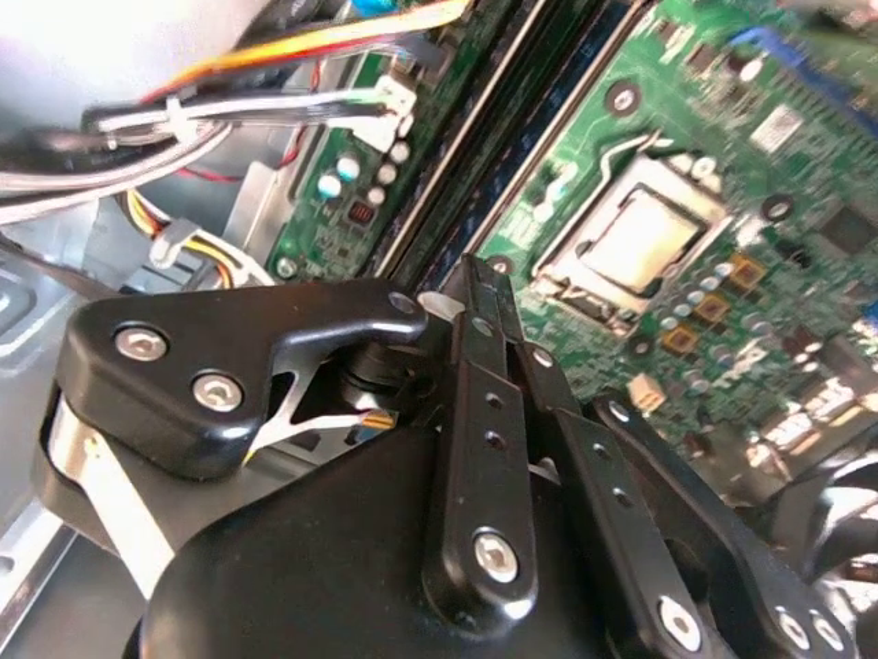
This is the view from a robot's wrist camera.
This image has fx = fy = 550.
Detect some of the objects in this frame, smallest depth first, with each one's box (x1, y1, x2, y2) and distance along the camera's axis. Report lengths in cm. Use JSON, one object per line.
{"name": "multicolored power cable", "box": [143, 0, 471, 103], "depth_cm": 12.9}
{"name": "white cable connector", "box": [353, 76, 417, 152], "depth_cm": 16.6}
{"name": "green computer motherboard", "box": [272, 0, 878, 453], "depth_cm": 20.3}

